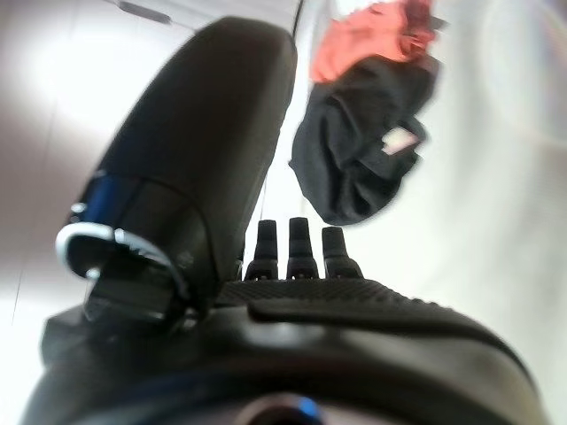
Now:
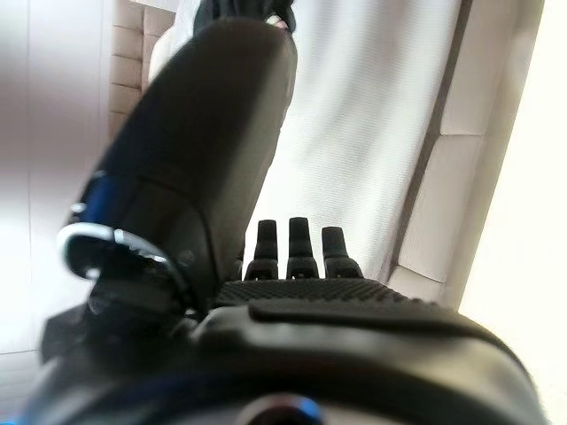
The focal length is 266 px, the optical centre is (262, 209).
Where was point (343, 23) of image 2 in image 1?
[483, 135]
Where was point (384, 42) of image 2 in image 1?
[542, 154]
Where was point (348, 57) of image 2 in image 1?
[498, 172]
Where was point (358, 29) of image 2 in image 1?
[505, 141]
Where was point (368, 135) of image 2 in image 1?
[544, 266]
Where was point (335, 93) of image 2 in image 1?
[485, 213]
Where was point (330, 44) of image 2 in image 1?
[468, 158]
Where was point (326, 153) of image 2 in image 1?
[484, 289]
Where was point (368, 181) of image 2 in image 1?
[554, 330]
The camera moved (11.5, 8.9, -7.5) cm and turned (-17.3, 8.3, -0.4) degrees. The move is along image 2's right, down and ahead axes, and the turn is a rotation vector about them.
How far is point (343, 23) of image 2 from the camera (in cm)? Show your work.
Match in image 1: (483, 135)
Lens distortion: small
Corrected for the turn = (483, 135) rotated by (17.3, -8.3, 0.4) degrees = (449, 53)
Parallax in x = 449 - 343 = 106 px
Pixels from centre = 449 - 262 = 187 px
Depth = (focal length * move right - pixels from centre * move ahead) / parallax = (266 * 11.5 - 187 * (-7.5)) / 106 = (3059 - (-1402.5)) / 106 = 4461.5 / 106 = 42.1 cm
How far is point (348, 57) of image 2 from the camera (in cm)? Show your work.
Match in image 1: (498, 172)
Lens distortion: small
Corrected for the turn = (498, 172) rotated by (17.3, -8.3, 0.4) degrees = (453, 95)
Parallax in x = 453 - 348 = 105 px
Pixels from centre = 453 - 262 = 191 px
Depth = (focal length * move right - pixels from centre * move ahead) / parallax = (266 * 11.5 - 191 * (-7.5)) / 105 = (3059 - (-1432.5)) / 105 = 4491.5 / 105 = 42.8 cm
